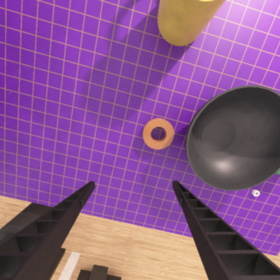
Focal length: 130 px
**Question:** Does the direction the gripper faces take it within 0.05 meters of the roll of tape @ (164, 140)?
**Answer:** no

**Question:** what sideways move puts the gripper in line with the nut? Use meters. Roughly is fine. Tell me briefly.
**Answer:** From here, 0.29 meters to the right.

**Question:** The bowl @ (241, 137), left of the hand or right of it? Tell me briefly.
**Answer:** Right, as far as I can tell.

**Question:** How much reach is still needed along the approach axis to get level with the nut? Use meters. Roughly is fine. Tell me briefly.
**Answer:** Approx. 0.14 meters.

**Question:** Please tell me how far I should go up or down in the gripper's own frame to center on the bowl. Use meters. Roughly is fine. Answer in a sentence.
**Answer:** Go 0.03 meters up.

**Question:** Would the roll of tape remain out ahead of the end effector after it moves 0.2 meters forward?
**Answer:** no

